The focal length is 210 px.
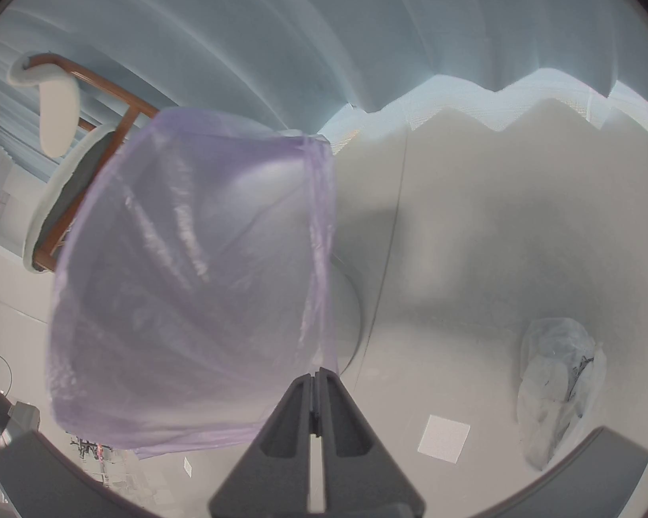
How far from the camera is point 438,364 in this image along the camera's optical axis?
0.544 ft

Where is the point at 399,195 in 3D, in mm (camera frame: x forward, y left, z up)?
(275, -106, 90)

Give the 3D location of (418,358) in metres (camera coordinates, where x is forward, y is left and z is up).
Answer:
(0.179, -0.094, -0.097)

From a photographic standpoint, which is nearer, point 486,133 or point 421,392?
point 421,392

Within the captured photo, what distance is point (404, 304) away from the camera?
211 mm

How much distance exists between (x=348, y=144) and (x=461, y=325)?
1.271 feet

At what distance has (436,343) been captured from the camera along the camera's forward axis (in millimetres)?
176

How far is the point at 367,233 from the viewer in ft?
0.921

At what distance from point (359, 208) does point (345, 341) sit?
193mm

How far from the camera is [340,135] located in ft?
1.428

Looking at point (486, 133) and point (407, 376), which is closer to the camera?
point (407, 376)

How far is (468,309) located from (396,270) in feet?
0.296

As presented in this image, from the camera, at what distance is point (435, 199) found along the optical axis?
23.8cm

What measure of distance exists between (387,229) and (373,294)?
0.088 m

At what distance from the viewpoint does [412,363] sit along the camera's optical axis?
0.590 feet

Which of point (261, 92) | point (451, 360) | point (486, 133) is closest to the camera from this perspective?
point (451, 360)

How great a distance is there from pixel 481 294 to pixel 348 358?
0.158m

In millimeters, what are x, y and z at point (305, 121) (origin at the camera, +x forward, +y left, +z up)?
(397, 39, 297)

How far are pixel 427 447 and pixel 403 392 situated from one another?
0.062 metres

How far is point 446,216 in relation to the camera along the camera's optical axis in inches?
8.71

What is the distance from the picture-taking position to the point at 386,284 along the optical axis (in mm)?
233

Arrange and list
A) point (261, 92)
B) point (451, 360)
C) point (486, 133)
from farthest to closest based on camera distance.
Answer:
point (261, 92) → point (486, 133) → point (451, 360)

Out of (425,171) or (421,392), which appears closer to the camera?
(421,392)
